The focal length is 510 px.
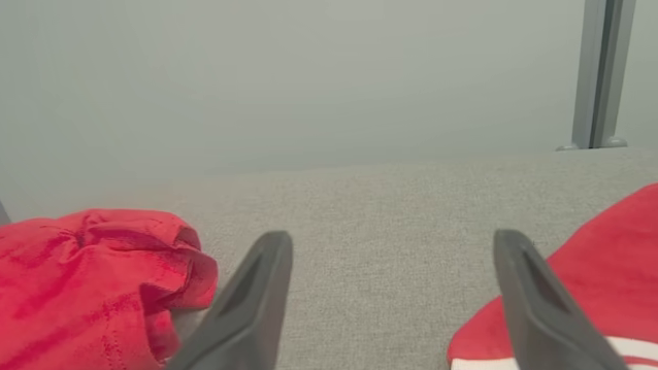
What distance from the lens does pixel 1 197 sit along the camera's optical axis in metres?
0.907

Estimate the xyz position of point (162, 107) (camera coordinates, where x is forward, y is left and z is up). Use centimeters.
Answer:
(79.6, 24.3, 11.3)

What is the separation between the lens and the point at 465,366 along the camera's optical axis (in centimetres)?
21.6

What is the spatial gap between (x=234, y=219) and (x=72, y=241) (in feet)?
0.381

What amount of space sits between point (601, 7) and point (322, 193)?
51.4cm

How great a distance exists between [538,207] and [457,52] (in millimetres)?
416

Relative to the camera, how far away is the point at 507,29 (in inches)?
26.98

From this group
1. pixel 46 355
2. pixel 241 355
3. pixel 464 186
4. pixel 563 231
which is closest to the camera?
pixel 241 355

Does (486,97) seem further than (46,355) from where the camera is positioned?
Yes

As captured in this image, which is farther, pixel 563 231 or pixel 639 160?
pixel 639 160

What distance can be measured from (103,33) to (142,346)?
2.097 feet

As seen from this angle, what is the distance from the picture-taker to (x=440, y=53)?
71.2 cm

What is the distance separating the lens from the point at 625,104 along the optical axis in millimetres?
720

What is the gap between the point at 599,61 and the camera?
70.3 cm

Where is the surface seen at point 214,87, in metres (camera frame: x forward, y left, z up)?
(0.772, 0.163, 0.141)

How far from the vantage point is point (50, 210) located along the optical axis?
884mm

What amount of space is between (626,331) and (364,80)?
0.596 m

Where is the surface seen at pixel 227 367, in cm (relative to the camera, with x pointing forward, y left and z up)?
(7.5, 1.5, -2.7)

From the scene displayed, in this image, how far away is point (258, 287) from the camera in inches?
3.48

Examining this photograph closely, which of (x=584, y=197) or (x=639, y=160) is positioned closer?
(x=584, y=197)

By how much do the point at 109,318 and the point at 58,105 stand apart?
0.675m

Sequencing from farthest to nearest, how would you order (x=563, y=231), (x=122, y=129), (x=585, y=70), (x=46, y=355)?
1. (x=122, y=129)
2. (x=585, y=70)
3. (x=563, y=231)
4. (x=46, y=355)

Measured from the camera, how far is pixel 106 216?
0.333m
